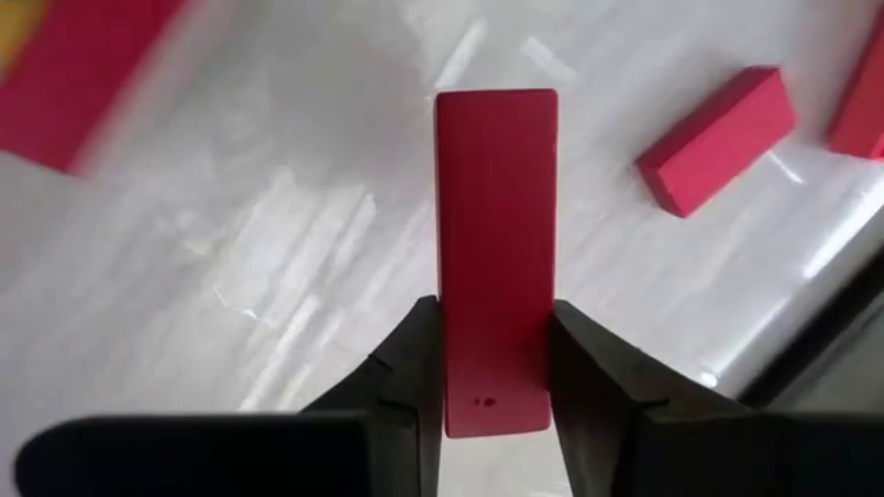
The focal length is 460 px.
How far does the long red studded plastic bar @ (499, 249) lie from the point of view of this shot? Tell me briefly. Looking through the camera, the long red studded plastic bar @ (499, 249) is about 0.092 meters away.
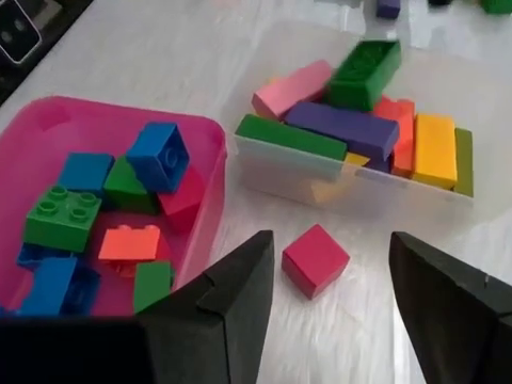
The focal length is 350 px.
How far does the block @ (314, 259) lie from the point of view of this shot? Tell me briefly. Looking through the camera, the block @ (314, 259) is about 0.211 meters away.
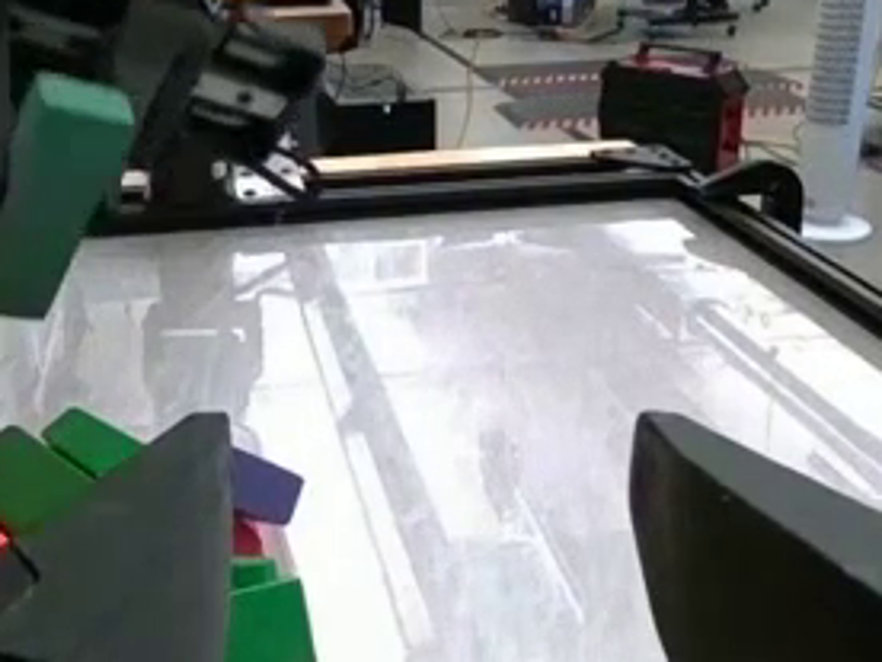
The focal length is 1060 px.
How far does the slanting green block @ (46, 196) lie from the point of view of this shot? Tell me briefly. Looking through the camera, the slanting green block @ (46, 196) is about 0.264 meters away.
